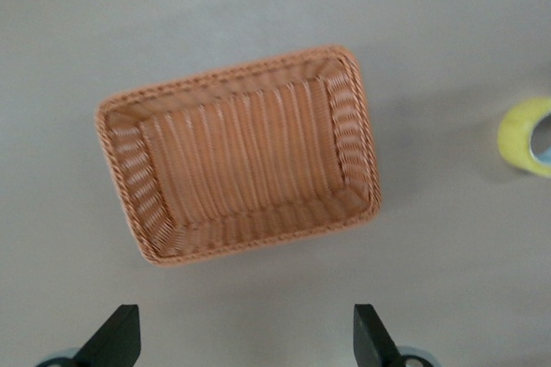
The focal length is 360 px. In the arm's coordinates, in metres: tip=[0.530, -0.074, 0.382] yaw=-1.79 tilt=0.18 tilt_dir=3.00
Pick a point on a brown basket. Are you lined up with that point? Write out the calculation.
Brown basket: at (247, 156)
Where the gripper would land: (258, 149)
Gap right in the picture: about -0.017 m
Gap up in the picture: about -0.010 m
Picture right, in the arm's axes = (cos(yaw), sin(yaw)) = (cos(-1.79), sin(-1.79)) = (-0.217, -0.976)
Picture up, in the arm's axes = (-sin(yaw), cos(yaw)) = (0.976, -0.217)
Move = gap right * picture right + gap up * picture up = -0.017 * (-0.217, -0.976) + (-0.010) * (0.976, -0.217) = (-0.006, 0.019) m
Target = tip + move = (0.530, -0.074) + (-0.006, 0.019) = (0.524, -0.055) m
Distance to move = sqrt((-0.006)^2 + 0.019^2) = 0.01992 m
Lined up (within 0.02 m)? 0.01992 < 0.02, so yes
